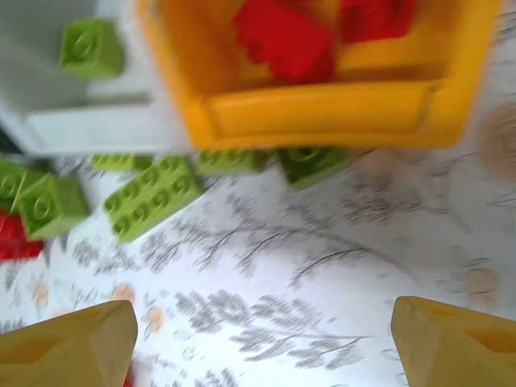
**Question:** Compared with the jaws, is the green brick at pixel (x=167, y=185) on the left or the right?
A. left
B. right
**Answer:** A

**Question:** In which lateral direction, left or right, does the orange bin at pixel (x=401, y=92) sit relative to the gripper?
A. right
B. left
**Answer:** A

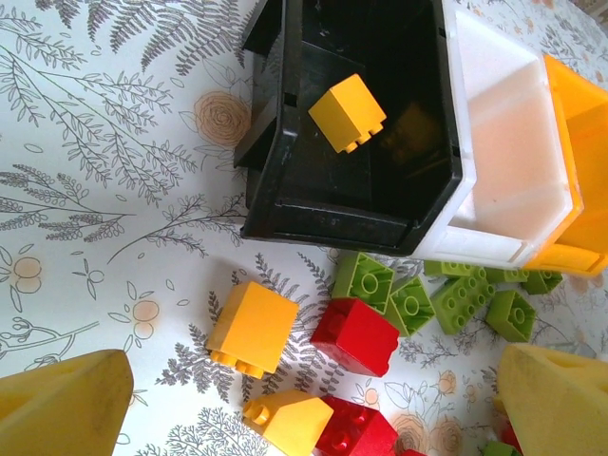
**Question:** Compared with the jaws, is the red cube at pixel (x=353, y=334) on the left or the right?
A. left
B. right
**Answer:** B

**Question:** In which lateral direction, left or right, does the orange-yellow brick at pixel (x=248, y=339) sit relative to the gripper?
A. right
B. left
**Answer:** B

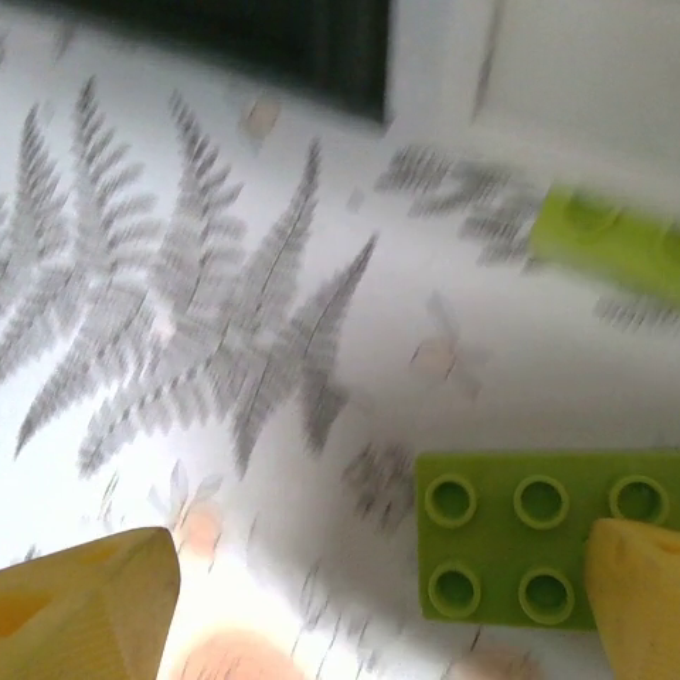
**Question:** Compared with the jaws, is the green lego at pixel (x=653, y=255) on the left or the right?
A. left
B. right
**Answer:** B

